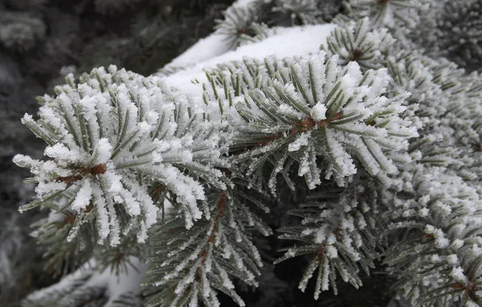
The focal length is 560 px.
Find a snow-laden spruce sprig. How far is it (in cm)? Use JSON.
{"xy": [122, 149], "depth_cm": 19.3}
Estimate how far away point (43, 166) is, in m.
0.186
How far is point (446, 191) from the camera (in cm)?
23.7
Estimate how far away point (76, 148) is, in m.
0.189
